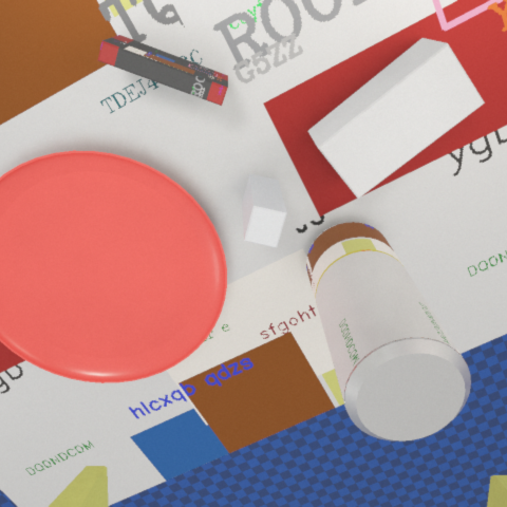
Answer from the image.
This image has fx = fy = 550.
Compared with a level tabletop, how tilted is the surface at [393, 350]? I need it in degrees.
46 deg

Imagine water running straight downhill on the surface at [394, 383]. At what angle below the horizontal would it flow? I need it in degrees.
0 deg

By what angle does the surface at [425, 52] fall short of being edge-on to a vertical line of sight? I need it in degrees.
0 deg

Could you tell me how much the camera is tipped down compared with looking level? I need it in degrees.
65 deg

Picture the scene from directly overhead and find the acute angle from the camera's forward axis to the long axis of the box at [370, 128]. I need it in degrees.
55 deg

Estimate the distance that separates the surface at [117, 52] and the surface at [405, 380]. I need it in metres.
0.188 metres

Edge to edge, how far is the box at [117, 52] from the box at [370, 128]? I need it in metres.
0.052 metres

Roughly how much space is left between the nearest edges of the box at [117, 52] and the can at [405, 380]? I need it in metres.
0.100 metres

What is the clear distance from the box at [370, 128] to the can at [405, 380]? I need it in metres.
0.027 metres

